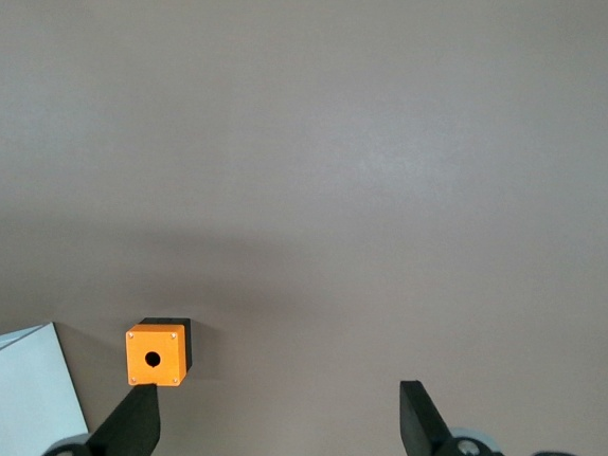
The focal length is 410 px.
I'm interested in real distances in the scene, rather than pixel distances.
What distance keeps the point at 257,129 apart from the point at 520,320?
1.562ft

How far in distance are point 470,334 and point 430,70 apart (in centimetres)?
38.7

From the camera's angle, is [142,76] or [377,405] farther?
[377,405]

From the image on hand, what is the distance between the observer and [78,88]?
0.584 m

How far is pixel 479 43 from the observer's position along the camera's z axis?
0.561m

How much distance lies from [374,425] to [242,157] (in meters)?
0.456

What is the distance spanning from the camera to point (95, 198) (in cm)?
60.0

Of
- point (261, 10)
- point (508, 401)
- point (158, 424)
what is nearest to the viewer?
point (158, 424)

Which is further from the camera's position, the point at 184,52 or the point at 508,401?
the point at 508,401

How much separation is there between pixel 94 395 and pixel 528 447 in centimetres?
68.1

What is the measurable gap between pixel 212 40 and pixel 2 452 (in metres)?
0.578

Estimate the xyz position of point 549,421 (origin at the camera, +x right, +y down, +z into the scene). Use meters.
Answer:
(0.379, 0.299, 0.616)

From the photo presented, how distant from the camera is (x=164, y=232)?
1.976 ft

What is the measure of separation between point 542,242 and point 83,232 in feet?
2.209

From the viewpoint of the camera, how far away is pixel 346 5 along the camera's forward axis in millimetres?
561

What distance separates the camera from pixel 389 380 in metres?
0.617

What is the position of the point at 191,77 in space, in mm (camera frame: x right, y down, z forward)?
(-158, -210, 578)

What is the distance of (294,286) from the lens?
1.987ft

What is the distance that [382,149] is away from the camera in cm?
58.1

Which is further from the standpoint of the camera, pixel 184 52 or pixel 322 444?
pixel 322 444

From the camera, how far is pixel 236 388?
0.625 meters

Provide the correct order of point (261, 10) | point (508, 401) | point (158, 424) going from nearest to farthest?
1. point (158, 424)
2. point (261, 10)
3. point (508, 401)

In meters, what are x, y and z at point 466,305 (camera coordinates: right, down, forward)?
(0.241, 0.115, 0.601)
